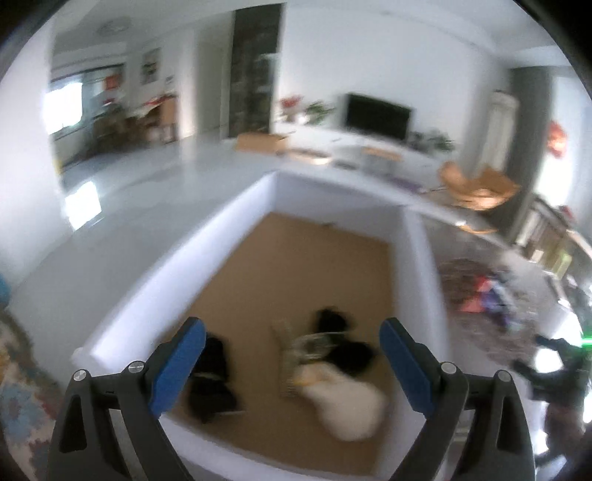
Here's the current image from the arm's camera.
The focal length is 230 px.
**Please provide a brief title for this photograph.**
Gripper Above an Open Box in a Living Room

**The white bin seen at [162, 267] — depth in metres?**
0.24

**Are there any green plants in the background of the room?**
Yes, near the television.

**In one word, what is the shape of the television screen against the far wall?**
Rectangular

